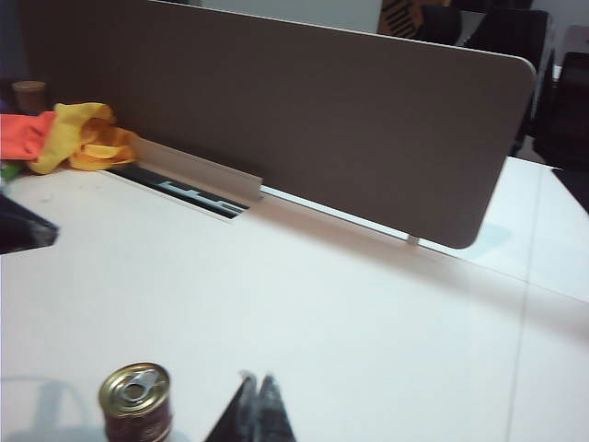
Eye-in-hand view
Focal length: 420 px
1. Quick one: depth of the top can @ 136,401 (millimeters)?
It's 327 mm away.
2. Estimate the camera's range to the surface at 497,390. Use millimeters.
Looks like 507 mm.
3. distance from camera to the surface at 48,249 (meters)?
Its depth is about 0.663 m.
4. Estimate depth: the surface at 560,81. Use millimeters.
2502 mm from the camera.
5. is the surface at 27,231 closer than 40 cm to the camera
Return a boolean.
True
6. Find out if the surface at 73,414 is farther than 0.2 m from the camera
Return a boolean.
True
